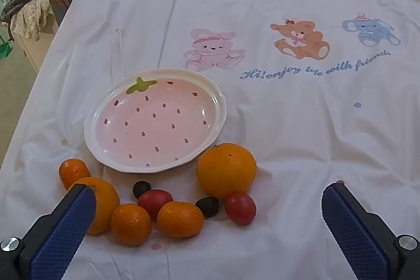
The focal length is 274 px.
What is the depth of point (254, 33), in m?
0.522
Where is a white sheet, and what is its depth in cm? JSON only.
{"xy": [309, 123], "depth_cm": 33.4}
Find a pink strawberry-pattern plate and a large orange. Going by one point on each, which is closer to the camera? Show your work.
Pink strawberry-pattern plate: at (156, 121), depth ≈ 39.0 cm
Large orange: at (226, 171), depth ≈ 26.6 cm
Depths: 26.6 < 39.0
Closer: large orange
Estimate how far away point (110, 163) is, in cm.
30.6
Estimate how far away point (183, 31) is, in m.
0.560
